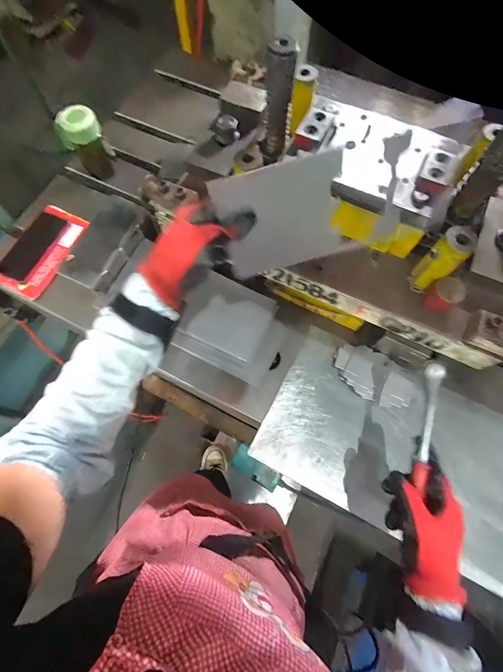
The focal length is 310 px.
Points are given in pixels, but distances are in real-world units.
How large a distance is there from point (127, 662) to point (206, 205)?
0.34 m

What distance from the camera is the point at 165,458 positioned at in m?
1.26

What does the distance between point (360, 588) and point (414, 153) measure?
96.5cm

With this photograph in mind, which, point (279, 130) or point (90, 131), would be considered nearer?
point (279, 130)

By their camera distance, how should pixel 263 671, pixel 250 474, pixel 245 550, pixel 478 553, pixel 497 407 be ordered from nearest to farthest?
1. pixel 263 671
2. pixel 245 550
3. pixel 478 553
4. pixel 497 407
5. pixel 250 474

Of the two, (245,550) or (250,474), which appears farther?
(250,474)

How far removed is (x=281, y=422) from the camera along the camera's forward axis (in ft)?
1.75

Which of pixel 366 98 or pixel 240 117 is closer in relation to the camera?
pixel 240 117

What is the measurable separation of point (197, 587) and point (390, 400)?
0.41 metres

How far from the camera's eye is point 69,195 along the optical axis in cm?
71.5

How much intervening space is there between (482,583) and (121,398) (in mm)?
578

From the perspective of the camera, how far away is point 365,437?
52.5cm

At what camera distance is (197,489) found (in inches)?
25.40

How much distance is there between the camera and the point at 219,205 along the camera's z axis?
1.035ft

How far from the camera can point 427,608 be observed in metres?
0.32

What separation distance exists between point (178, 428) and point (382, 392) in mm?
965

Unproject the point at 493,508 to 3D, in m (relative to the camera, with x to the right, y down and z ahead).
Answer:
(0.381, 0.273, 0.491)

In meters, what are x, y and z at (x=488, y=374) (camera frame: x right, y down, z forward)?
(0.443, 0.072, 0.585)

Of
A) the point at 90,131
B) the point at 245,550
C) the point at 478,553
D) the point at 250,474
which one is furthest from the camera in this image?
the point at 250,474

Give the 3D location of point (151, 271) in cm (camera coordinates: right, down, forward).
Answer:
(-9.9, -6.3, 30.9)

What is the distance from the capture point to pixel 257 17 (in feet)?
2.50

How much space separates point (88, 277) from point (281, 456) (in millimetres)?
423

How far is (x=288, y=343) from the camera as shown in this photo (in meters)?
0.58
